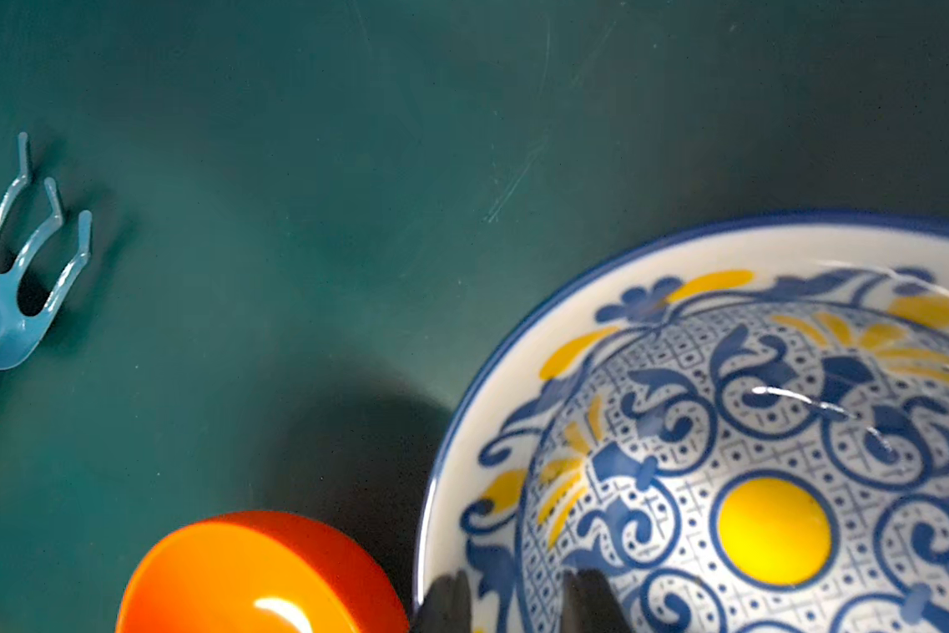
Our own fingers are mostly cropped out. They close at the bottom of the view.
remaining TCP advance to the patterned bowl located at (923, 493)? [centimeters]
2.4 centimeters

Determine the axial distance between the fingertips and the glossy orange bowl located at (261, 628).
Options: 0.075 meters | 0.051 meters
0.075 meters

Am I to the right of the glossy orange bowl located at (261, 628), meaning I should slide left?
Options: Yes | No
Yes

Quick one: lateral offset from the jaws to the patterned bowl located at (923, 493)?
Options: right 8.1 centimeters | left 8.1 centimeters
right 8.1 centimeters

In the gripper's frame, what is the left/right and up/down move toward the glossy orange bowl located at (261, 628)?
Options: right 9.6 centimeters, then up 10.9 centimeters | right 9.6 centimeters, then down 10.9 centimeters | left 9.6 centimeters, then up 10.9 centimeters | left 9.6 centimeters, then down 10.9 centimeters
left 9.6 centimeters, then down 10.9 centimeters

